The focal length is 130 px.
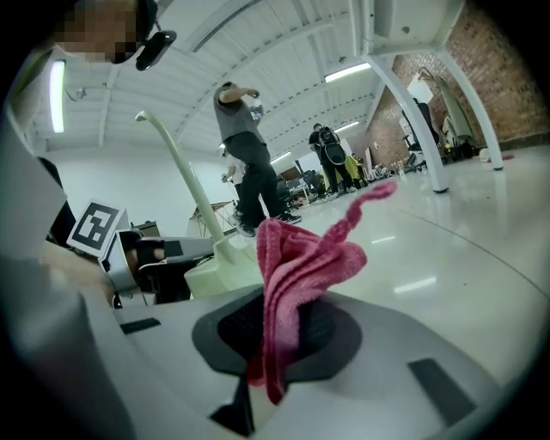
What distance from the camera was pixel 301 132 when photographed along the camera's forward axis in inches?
186.27

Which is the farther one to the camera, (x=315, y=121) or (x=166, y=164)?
(x=315, y=121)

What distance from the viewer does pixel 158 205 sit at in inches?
88.02

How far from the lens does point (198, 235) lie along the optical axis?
2.905 metres

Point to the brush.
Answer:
[222,262]

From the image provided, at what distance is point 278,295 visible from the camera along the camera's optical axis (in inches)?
3.11

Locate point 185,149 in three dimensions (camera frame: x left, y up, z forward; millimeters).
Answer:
(2712, 2054, 3041)

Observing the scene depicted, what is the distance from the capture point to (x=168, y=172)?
2.550 meters

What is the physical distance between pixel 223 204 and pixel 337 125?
5733 mm

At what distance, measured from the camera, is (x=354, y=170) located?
226.2cm

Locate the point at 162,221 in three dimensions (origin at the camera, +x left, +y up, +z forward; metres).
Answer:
(2.483, -0.019, 2.259)

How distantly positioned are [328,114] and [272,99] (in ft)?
8.116

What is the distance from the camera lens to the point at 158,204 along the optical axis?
88.30 inches

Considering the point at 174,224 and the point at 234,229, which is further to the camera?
the point at 234,229

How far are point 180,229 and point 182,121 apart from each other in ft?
8.287

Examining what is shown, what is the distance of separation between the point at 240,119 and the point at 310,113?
13.690 ft

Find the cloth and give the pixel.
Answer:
[296, 258]

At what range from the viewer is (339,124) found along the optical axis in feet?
14.995

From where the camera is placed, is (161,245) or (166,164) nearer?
(161,245)
